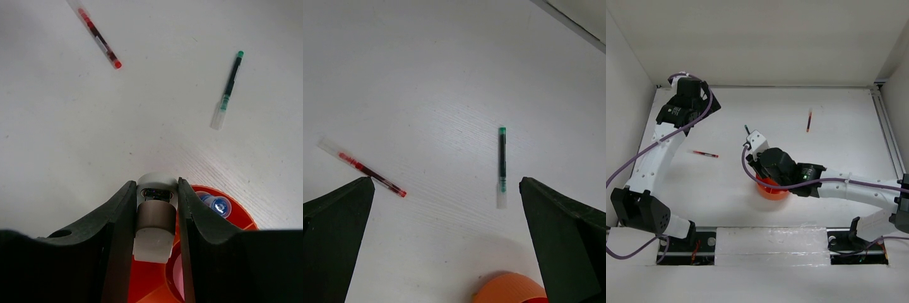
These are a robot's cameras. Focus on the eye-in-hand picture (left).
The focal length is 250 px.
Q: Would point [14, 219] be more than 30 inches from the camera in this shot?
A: no
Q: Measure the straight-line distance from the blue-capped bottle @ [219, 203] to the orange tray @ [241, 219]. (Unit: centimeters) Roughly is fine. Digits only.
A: 8
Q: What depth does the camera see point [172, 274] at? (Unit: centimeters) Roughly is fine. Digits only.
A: 19
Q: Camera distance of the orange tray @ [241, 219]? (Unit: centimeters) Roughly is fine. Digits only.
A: 25
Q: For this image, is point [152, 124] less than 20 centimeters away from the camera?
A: no
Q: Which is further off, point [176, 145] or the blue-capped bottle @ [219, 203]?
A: point [176, 145]
